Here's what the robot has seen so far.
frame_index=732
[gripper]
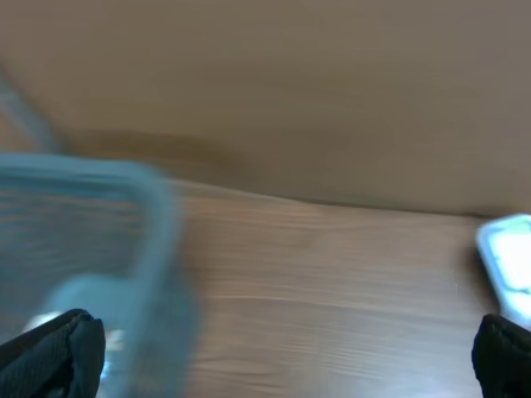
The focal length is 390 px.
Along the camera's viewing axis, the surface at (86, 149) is 68.1 cm out.
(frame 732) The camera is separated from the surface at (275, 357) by 52.1 cm.
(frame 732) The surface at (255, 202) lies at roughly 65.7 cm from the camera.
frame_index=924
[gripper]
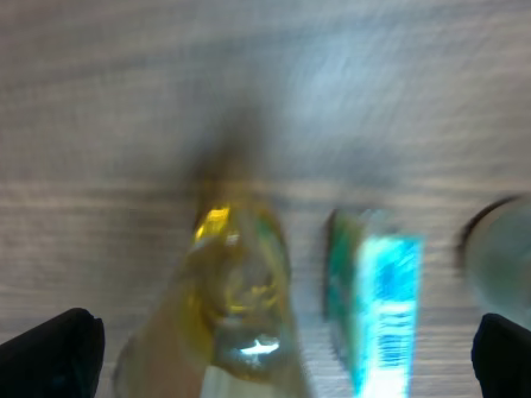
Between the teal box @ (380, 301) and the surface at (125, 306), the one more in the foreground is the teal box @ (380, 301).
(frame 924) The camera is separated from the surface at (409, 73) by 18.7 cm.
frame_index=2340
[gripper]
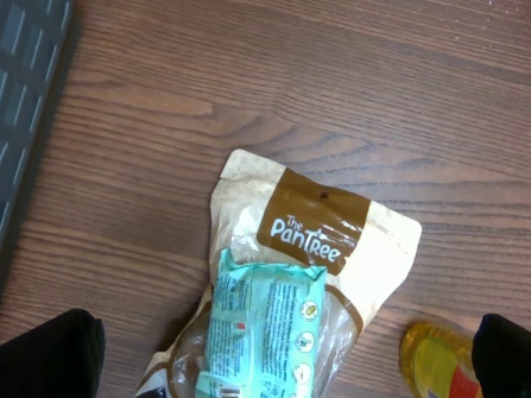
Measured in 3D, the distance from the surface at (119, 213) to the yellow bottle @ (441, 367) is 25.3 cm.
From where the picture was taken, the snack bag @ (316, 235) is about 26.8 cm away.
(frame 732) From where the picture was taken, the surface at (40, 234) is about 49.1 cm away.
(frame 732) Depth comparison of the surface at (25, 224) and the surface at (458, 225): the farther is the surface at (458, 225).
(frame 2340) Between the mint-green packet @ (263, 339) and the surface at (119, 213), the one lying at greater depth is the surface at (119, 213).
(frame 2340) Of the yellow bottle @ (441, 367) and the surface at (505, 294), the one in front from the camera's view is the yellow bottle @ (441, 367).
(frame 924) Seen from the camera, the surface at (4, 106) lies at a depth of 19.1 cm.
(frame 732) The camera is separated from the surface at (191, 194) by 68.3 cm.
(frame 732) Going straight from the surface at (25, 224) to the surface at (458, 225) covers 59.9 cm.
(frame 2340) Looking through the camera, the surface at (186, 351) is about 26.5 cm away.
